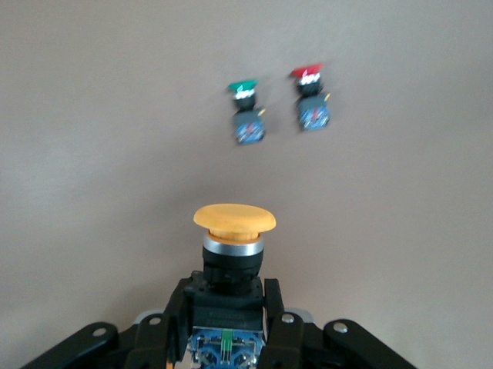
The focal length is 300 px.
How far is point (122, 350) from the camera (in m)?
0.107
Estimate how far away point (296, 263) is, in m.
0.478
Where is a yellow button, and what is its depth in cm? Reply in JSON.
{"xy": [229, 222], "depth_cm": 14.2}
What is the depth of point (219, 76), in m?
0.396
